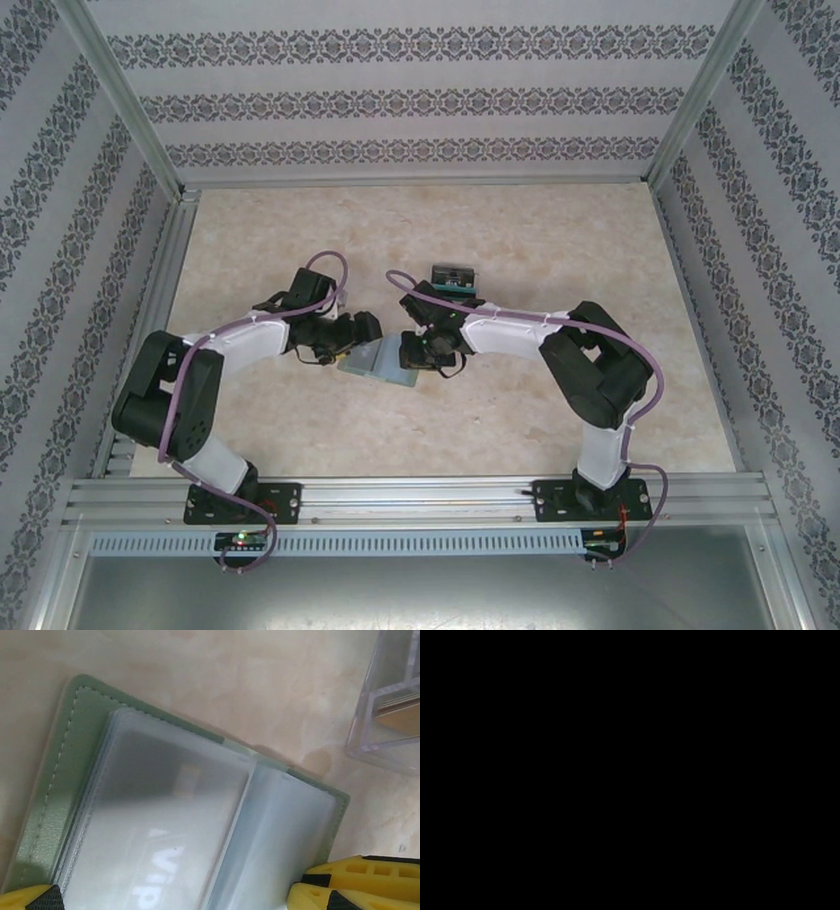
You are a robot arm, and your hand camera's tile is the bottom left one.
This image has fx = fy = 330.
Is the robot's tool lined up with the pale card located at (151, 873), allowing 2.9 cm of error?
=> Yes
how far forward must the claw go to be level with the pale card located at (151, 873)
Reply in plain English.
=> In the pointing direction, the distance still to close between the jaws and the pale card located at (151, 873) is 0.7 in.
